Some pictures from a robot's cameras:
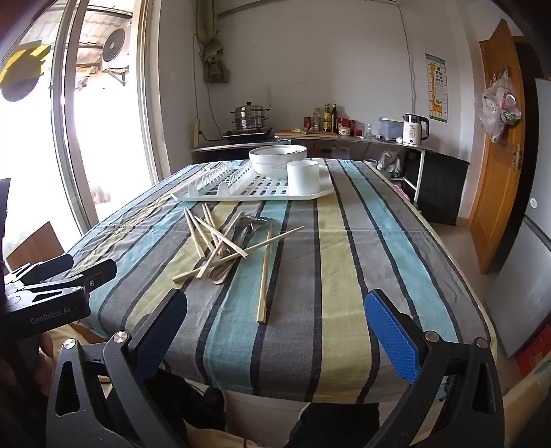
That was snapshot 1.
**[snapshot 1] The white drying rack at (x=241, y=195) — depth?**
44.7 cm.

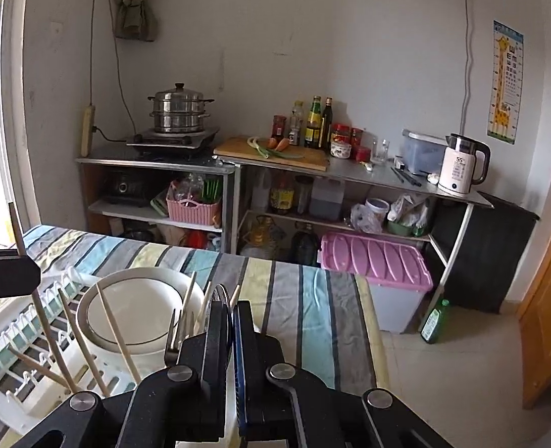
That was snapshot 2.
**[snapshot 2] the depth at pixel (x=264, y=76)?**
143.5 cm.

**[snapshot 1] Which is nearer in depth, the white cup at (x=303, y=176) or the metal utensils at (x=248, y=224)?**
The metal utensils.

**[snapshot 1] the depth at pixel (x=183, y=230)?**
34.6 cm.

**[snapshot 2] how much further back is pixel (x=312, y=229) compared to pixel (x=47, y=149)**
69.4 cm.

